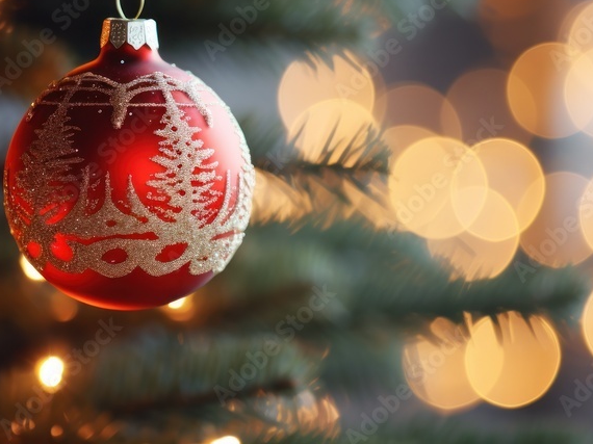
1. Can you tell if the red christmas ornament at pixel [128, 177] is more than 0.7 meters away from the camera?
nope
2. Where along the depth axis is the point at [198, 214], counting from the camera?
41.1 centimeters.
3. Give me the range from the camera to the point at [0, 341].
54.6 centimeters.
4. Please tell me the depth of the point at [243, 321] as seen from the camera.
53.6 centimeters or so.
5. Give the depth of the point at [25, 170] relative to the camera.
Somewhere near 41.1 centimeters.
